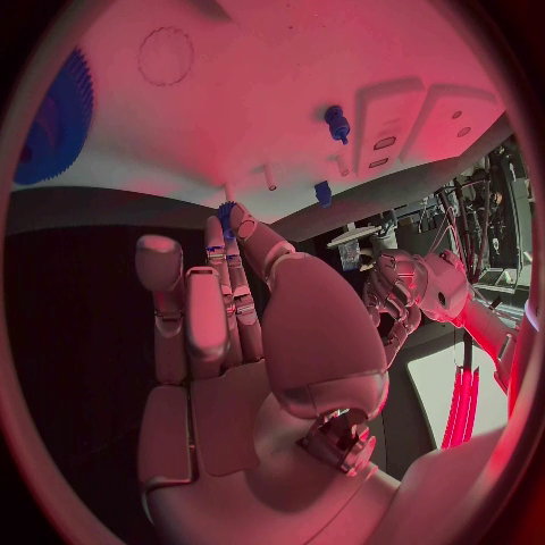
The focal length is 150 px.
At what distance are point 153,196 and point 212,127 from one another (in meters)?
0.092

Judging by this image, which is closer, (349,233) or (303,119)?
(303,119)

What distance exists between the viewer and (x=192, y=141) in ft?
0.251

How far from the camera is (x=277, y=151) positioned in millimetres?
111

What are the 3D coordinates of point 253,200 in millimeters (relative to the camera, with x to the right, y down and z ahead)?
(-18, -74, 187)

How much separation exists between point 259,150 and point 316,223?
0.341 m

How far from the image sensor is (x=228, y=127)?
3.04 inches

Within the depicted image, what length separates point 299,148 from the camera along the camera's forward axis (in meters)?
0.112

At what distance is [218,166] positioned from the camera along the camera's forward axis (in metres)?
0.108

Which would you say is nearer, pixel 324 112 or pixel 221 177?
pixel 324 112

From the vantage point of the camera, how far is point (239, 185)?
0.477ft

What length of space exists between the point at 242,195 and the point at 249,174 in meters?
0.038

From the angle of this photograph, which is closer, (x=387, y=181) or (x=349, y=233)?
(x=387, y=181)

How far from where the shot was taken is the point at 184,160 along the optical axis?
89 mm

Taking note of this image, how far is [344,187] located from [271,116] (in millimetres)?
181

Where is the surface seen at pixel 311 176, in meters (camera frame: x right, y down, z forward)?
(0.051, -0.091, 0.163)

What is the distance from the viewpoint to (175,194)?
0.398 feet
